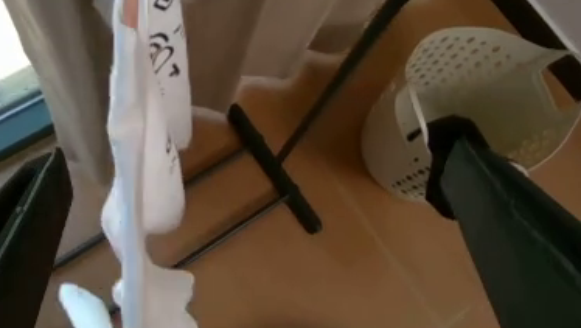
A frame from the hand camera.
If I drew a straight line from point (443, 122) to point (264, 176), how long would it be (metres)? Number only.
0.45
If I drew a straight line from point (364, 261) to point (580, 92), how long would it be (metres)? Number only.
0.88
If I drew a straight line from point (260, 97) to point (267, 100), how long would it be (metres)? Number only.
0.02
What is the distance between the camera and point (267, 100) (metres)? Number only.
1.40
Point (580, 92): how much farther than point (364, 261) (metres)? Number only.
0.32
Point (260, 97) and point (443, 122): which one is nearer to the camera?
point (443, 122)
